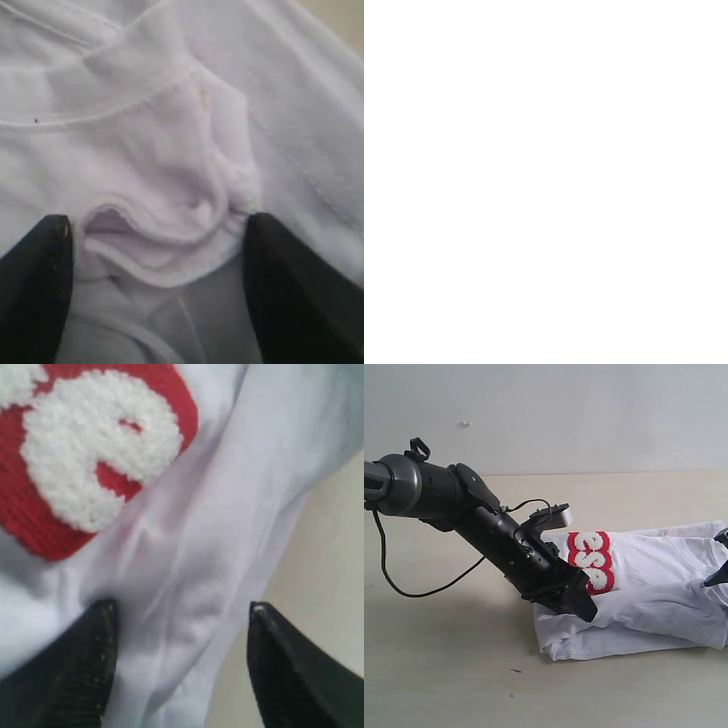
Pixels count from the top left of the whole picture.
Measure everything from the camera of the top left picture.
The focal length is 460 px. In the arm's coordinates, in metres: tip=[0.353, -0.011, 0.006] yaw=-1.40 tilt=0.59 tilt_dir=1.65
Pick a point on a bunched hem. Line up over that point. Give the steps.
Bunched hem: at (166, 228)
Spot straight below the gripper: (161, 251)
Gap right in the picture ≈ 0.000 m
Gap up in the picture ≈ 0.007 m
Picture right, in the arm's axes = (cos(yaw), sin(yaw)) = (cos(-1.40), sin(-1.40)) = (0.170, -0.985)
Picture up, in the arm's axes = (-sin(yaw), cos(yaw)) = (0.985, 0.170)
Move = gap right × picture right + gap up × picture up = 0.000 × (0.170, -0.985) + 0.007 × (0.985, 0.170) = (0.007, 0.001) m
Goal = tip + move = (0.353, -0.011) + (0.007, 0.001) = (0.360, -0.010) m
Distance to move = √(0.007² + 0.001²) = 0.007 m
Lined up to begin with (within 0.02 m)? 0.007 < 0.02, so yes
